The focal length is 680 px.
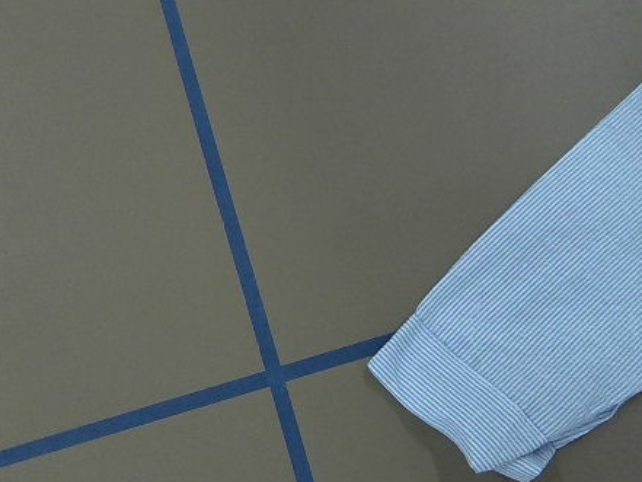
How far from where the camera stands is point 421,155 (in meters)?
0.441

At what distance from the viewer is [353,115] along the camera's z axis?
44.7 centimetres

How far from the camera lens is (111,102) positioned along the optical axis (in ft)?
1.480

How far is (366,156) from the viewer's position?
44.2 cm

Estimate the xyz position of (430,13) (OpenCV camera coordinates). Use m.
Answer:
(0.073, -0.152, 0.460)

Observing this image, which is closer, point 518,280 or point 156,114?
point 518,280

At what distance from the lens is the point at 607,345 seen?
41.3 cm

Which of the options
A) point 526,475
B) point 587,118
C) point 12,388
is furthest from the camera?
point 587,118

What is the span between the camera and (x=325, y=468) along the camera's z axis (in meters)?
0.404

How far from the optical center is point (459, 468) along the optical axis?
0.403 m

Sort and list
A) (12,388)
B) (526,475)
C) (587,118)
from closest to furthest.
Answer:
(526,475) < (12,388) < (587,118)

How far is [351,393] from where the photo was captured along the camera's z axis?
1.353 feet

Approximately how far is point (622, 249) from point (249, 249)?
0.232 m

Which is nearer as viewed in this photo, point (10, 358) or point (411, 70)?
point (10, 358)

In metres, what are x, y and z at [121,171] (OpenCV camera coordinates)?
(-0.131, -0.046, 0.442)

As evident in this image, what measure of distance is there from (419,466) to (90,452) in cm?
20.0

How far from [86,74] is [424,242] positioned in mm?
252

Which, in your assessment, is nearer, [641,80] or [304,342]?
[304,342]

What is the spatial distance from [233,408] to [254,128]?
18.0 cm

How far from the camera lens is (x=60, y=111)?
0.451m

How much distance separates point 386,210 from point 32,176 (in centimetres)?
23.4

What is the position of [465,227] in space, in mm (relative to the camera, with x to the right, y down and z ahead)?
(91, -8, 432)

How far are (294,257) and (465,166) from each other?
0.406 ft
